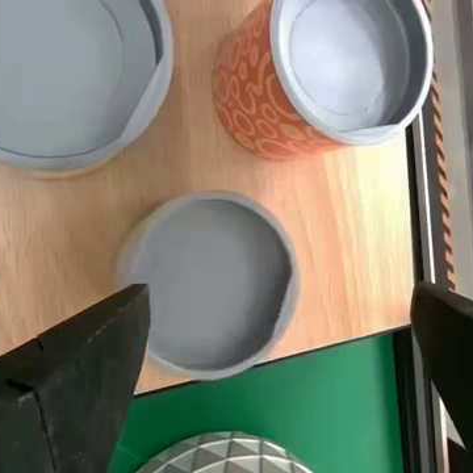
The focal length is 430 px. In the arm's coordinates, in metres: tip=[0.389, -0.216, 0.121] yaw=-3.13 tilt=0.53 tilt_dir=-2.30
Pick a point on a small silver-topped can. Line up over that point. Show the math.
Small silver-topped can: at (214, 296)
Where the gripper would land: (230, 289)
Gap right in the picture: about -0.006 m
Gap up in the picture: about -0.003 m
Picture right, in the arm's axes = (cos(yaw), sin(yaw)) = (cos(-3.13), sin(-3.13)) = (-1.000, -0.012)
Picture up, in the arm's axes = (-sin(yaw), cos(yaw)) = (0.012, -1.000)
Move = gap right * picture right + gap up * picture up = -0.006 * (-1.000, -0.012) + (-0.003) * (0.012, -1.000) = (0.006, 0.003) m
New position = tip + move = (0.389, -0.216) + (0.006, 0.003) = (0.395, -0.213) m
Distance to move = sqrt(0.006^2 + 0.003^2) = 0.007 m
Lined up already (within 0.02 m)? 0.007 < 0.02, so yes
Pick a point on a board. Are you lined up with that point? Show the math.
Board: at (360, 263)
Where the gripper would land: (230, 289)
Gap right in the picture: about 0.077 m
Gap up in the picture: about 0.007 m
Picture right, in the arm's axes = (cos(yaw), sin(yaw)) = (cos(-3.13), sin(-3.13)) = (-1.000, -0.012)
Picture up, in the arm's axes = (-sin(yaw), cos(yaw)) = (0.012, -1.000)
Move = gap right * picture right + gap up * picture up = 0.077 * (-1.000, -0.012) + 0.007 * (0.012, -1.000) = (-0.077, -0.008) m
New position = tip + move = (0.389, -0.216) + (-0.077, -0.008) = (0.312, -0.224) m
Distance to move = sqrt((-0.077)^2 + (-0.008)^2) = 0.077 m
Lined up (within 0.02 m)? 0.077 >= 0.02, so no
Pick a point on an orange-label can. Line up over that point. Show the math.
Orange-label can: at (322, 72)
Where the gripper would land: (230, 289)
Gap right in the picture: about 0.021 m
Gap up in the picture: about 0.071 m
Picture right, in the arm's axes = (cos(yaw), sin(yaw)) = (cos(-3.13), sin(-3.13)) = (-1.000, -0.012)
Picture up, in the arm's axes = (-sin(yaw), cos(yaw)) = (0.012, -1.000)
Move = gap right * picture right + gap up * picture up = 0.021 * (-1.000, -0.012) + 0.071 * (0.012, -1.000) = (-0.020, -0.071) m
New position = tip + move = (0.389, -0.216) + (-0.020, -0.071) = (0.369, -0.287) m
Distance to move = sqrt((-0.020)^2 + (-0.071)^2) = 0.074 m
Lined up already (within 0.02 m)? 0.074 >= 0.02, so no
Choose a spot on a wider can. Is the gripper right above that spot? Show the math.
Wider can: at (30, 72)
Where the gripper would land: (230, 289)
Gap right in the picture: about -0.063 m
Gap up in the picture: about 0.058 m
Picture right, in the arm's axes = (cos(yaw), sin(yaw)) = (cos(-3.13), sin(-3.13)) = (-1.000, -0.012)
Picture up, in the arm's axes = (-sin(yaw), cos(yaw)) = (0.012, -1.000)
Move = gap right * picture right + gap up * picture up = -0.063 * (-1.000, -0.012) + 0.058 * (0.012, -1.000) = (0.064, -0.057) m
New position = tip + move = (0.389, -0.216) + (0.064, -0.057) = (0.453, -0.273) m
Distance to move = sqrt(0.064^2 + (-0.057)^2) = 0.086 m
Lined up (within 0.02 m)? 0.086 >= 0.02, so no
